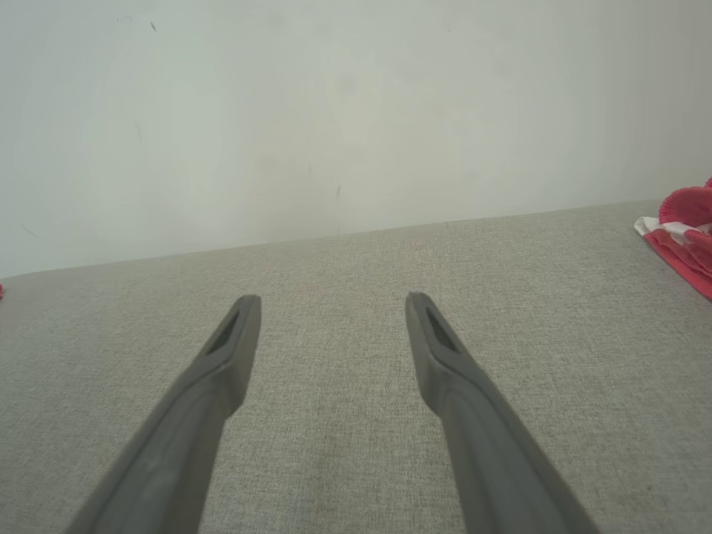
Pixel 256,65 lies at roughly 460 mm from the camera.
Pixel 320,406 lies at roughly 179 mm from the camera.
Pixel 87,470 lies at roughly 168 mm from the camera.
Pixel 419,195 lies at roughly 506 mm from the camera.
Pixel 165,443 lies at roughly 60 mm from the camera.
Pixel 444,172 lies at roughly 488 mm from the camera.
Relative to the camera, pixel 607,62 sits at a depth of 411 mm.
